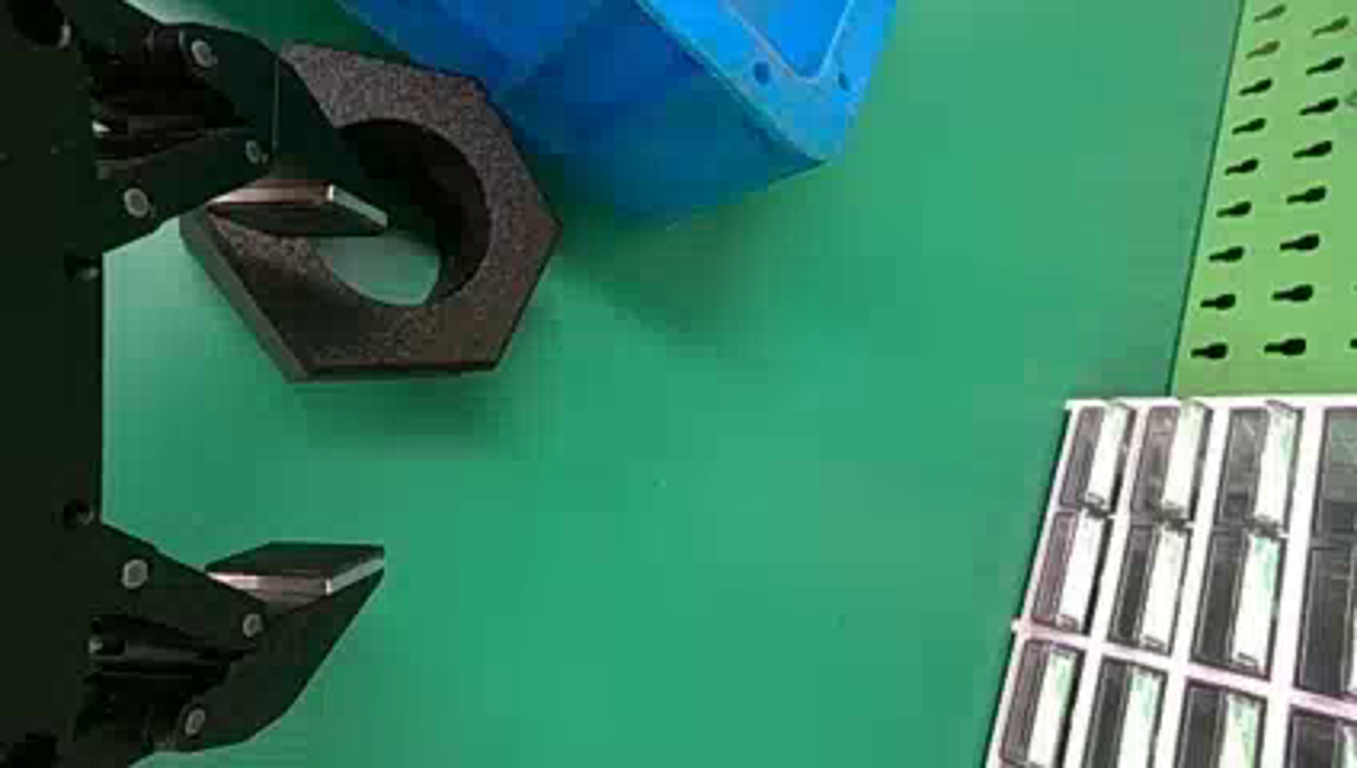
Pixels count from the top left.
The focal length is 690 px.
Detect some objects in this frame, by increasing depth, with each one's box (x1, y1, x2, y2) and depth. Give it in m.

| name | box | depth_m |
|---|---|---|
| black hexagonal nut | [182, 45, 560, 381] | 0.204 |
| blue plastic bin | [342, 0, 896, 221] | 0.204 |
| green perforated metal panel | [1175, 0, 1357, 394] | 0.567 |

